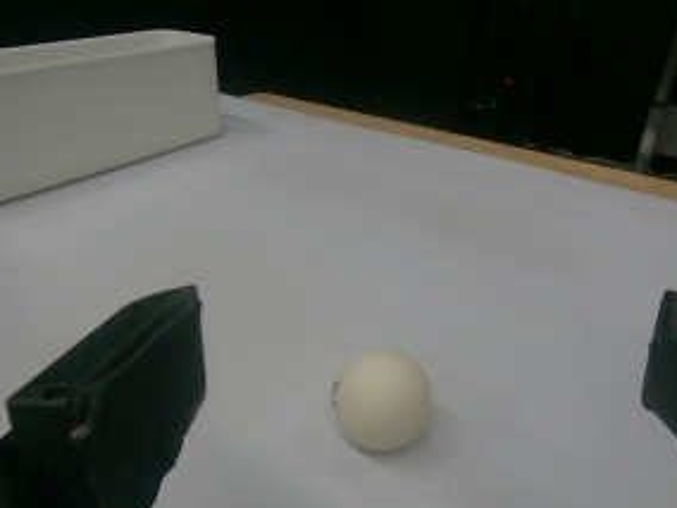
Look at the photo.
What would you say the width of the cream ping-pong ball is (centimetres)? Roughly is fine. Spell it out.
four centimetres
